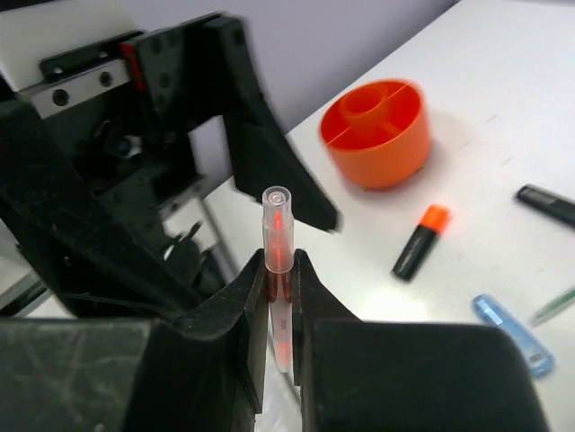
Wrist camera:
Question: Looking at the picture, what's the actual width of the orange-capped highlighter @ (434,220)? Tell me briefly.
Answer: Around 2.5 cm, I'd say.

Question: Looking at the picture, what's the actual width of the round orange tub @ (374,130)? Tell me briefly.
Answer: Around 13.3 cm, I'd say.

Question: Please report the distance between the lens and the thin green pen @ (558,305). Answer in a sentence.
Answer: It's roughly 33.7 cm from the lens.

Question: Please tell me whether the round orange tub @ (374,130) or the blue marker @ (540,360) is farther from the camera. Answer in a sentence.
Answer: The round orange tub is deeper.

